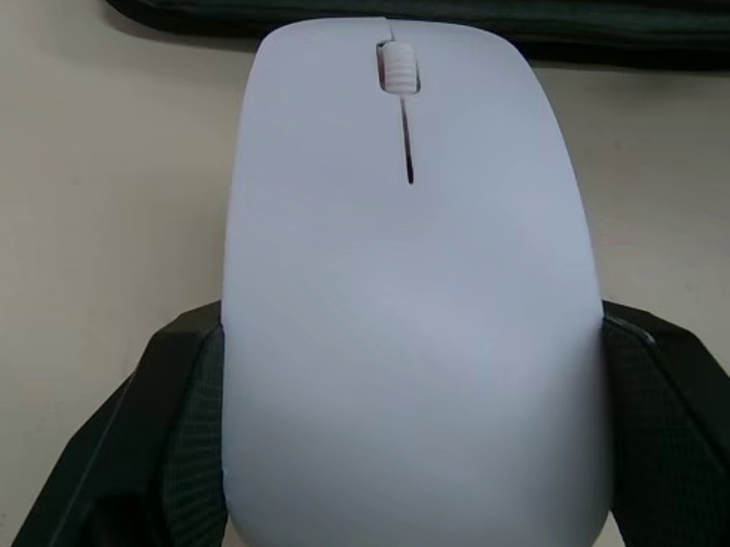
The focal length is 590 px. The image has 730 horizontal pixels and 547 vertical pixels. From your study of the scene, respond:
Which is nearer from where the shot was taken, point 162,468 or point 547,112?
point 162,468

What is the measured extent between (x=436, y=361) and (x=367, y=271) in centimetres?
1.6

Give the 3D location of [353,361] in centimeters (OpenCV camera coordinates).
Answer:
(-0.2, 1.2, 7.8)

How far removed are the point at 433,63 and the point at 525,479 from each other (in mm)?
77

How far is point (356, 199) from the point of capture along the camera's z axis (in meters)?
0.09

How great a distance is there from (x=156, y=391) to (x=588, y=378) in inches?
2.24

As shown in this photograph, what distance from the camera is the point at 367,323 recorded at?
79 mm

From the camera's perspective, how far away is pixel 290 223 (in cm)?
8.7

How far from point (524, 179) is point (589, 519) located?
0.166ft

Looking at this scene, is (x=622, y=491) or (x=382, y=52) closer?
(x=622, y=491)

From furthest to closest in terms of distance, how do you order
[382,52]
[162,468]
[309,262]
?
[382,52]
[309,262]
[162,468]

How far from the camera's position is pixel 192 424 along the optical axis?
0.223 ft

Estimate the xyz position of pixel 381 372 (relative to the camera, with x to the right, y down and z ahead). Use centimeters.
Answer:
(0.2, 1.3, 7.7)

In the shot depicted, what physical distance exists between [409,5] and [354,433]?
0.20 m

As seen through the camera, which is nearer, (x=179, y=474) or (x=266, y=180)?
(x=179, y=474)

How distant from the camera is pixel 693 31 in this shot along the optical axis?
0.767 ft

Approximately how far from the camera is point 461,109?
10.3cm

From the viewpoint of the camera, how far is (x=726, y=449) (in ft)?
0.20

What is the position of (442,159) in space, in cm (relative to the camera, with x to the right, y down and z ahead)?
(1.2, -1.8, 9.5)

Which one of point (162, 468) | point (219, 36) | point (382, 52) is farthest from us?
point (219, 36)

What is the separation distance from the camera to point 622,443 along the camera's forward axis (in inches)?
3.17

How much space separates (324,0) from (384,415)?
20.3 centimetres

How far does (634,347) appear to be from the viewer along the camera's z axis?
78 millimetres
